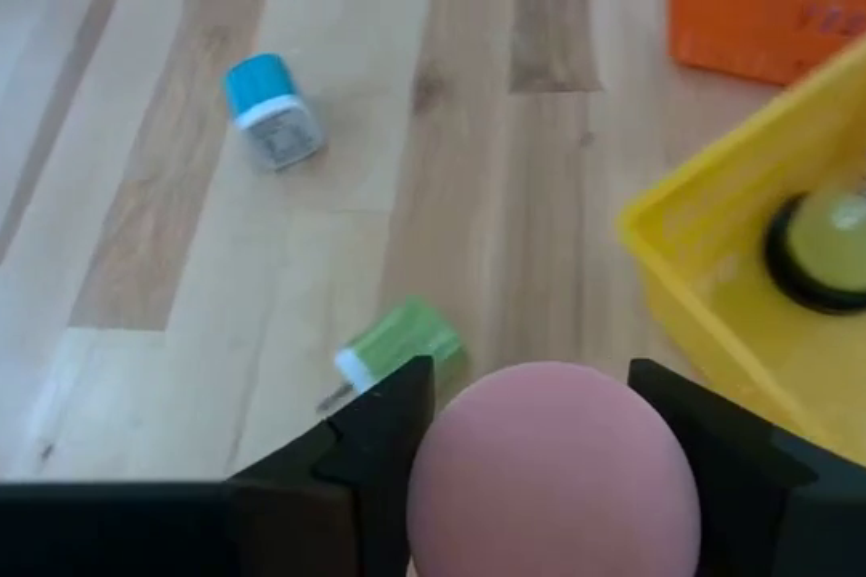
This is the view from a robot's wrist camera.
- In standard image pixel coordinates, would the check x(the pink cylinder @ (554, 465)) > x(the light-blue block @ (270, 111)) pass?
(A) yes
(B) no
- A
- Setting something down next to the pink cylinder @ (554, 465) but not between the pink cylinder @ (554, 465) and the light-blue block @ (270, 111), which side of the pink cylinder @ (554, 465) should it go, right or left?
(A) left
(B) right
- B
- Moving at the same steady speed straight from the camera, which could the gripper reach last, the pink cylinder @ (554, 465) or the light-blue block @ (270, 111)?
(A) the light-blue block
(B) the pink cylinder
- A
